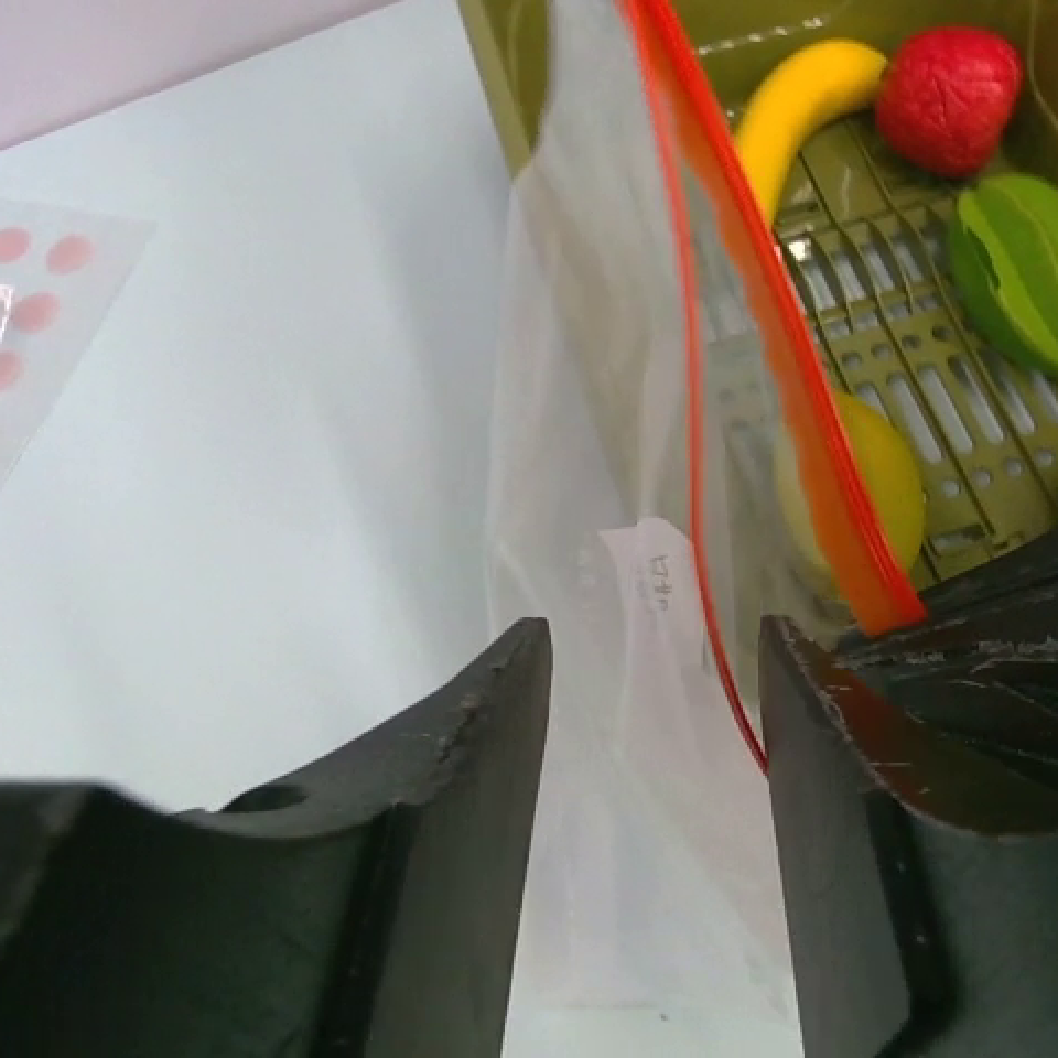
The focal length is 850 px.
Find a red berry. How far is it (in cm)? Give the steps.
Pixel: (946, 100)
Edge pixels: (890, 68), (1005, 122)
Span in pixels = √((1005 - 890)² + (122 - 68)²) = 127 px
Real span ≈ 6.3 cm
Distance = focal length · real span / span in pixels = 850 · 6.3 / 127 = 42.2 cm
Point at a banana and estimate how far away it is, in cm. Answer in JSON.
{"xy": [799, 113], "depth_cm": 43.3}
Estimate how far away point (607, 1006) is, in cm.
32.7
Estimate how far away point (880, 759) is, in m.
0.084
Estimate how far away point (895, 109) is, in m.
0.423
